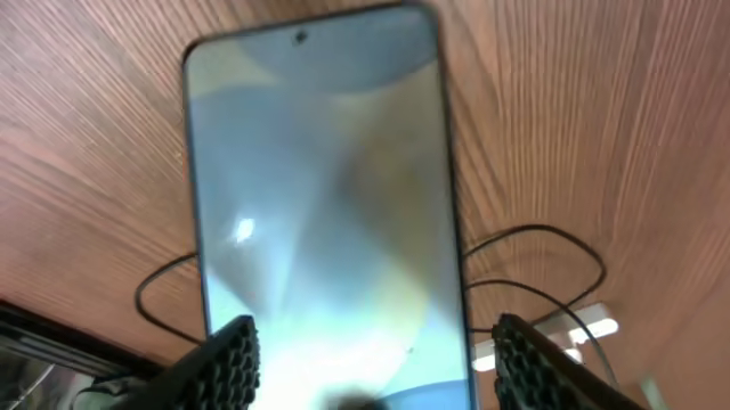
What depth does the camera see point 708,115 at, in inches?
10.5
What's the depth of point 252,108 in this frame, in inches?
4.2
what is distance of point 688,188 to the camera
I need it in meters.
0.325
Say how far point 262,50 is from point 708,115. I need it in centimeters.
32.1
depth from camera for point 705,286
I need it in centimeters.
47.9
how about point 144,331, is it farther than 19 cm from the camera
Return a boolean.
True
